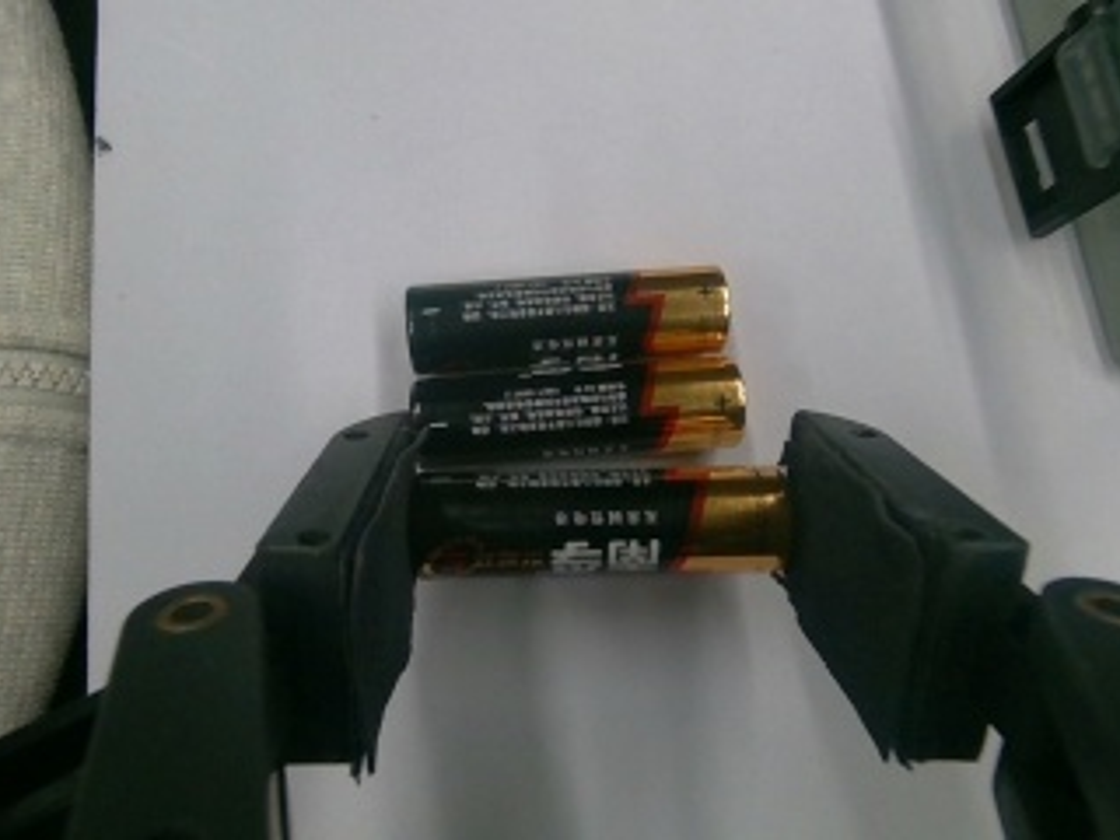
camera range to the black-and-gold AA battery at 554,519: 8.4 centimetres
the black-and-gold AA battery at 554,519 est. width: 1.1 centimetres
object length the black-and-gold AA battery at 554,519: 4.2 centimetres
